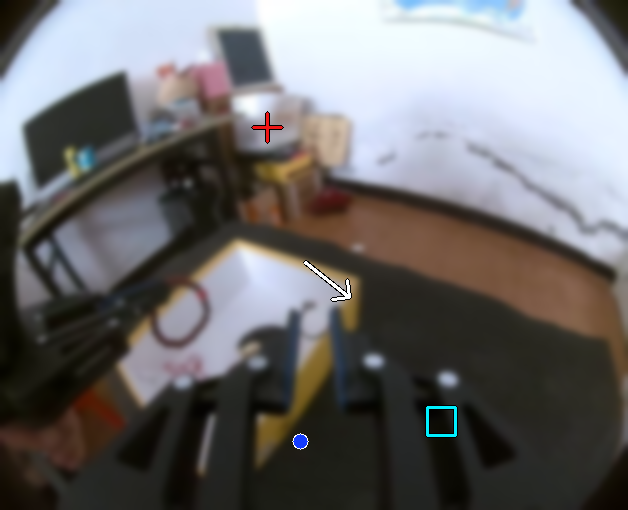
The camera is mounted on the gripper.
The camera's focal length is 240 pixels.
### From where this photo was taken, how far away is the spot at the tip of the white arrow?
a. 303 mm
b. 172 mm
a

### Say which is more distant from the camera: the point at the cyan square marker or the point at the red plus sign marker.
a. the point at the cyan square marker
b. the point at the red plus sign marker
b

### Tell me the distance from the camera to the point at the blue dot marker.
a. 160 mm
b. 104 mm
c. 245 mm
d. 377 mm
c

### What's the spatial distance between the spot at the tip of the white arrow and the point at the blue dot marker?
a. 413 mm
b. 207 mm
b

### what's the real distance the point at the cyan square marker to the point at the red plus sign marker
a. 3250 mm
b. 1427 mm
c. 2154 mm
b

